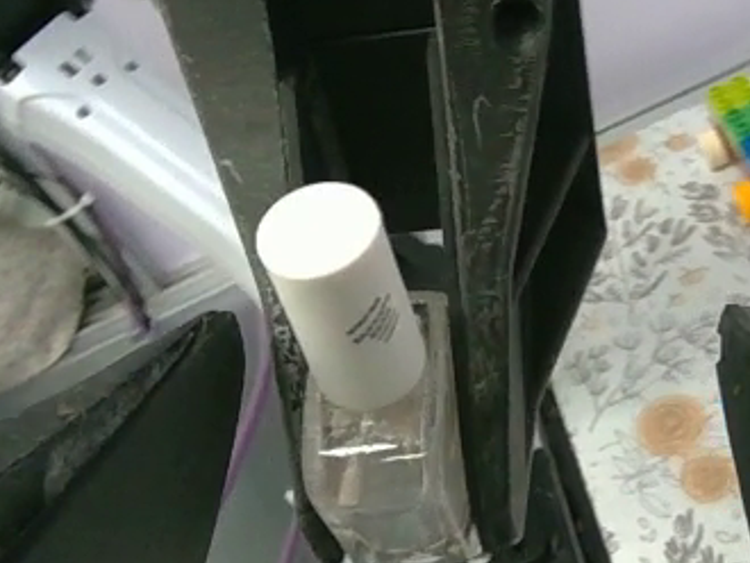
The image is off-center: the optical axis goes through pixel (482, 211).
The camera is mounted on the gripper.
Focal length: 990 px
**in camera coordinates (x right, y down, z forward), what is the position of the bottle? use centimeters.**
[-1.4, 3.6, 14.3]

